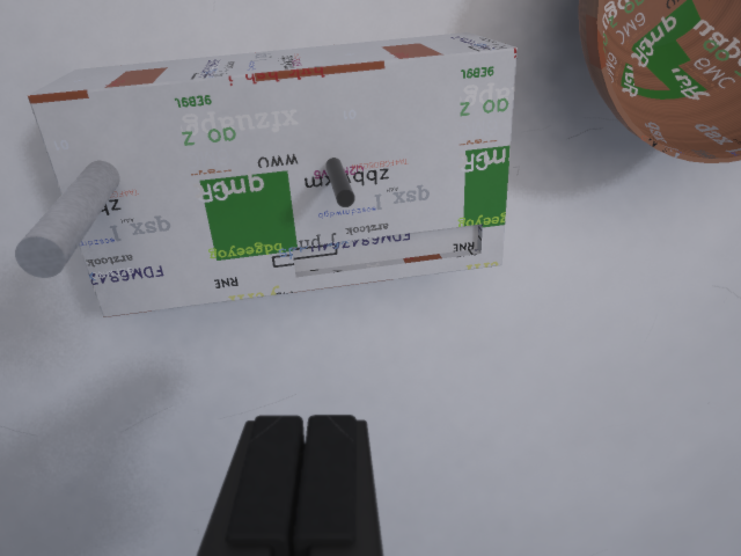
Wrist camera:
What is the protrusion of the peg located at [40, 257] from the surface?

around 4.4 centimetres

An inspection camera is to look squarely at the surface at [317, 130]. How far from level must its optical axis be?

around 90°

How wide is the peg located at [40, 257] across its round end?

around 0.8 centimetres

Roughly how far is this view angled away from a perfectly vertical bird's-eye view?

around 30°

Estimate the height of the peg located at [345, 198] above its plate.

around 2.4 centimetres

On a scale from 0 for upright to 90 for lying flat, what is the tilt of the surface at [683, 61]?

around 43°

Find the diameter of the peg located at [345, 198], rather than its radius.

around 0.4 centimetres

